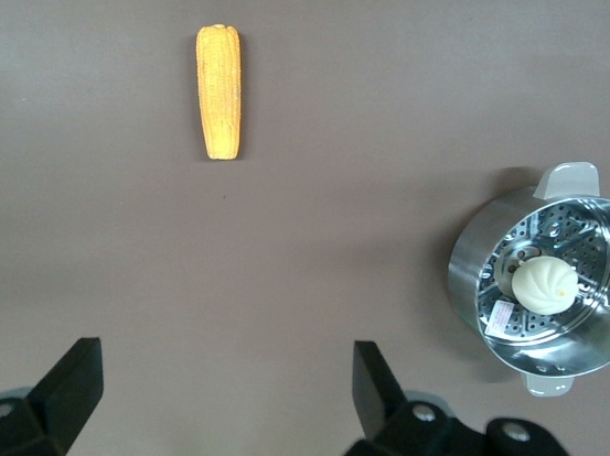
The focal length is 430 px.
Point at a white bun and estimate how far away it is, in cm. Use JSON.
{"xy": [545, 285], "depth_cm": 54.6}
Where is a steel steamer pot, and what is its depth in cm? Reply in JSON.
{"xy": [477, 292], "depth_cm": 51.3}
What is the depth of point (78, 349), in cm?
13.7
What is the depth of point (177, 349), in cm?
59.8
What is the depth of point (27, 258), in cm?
56.4
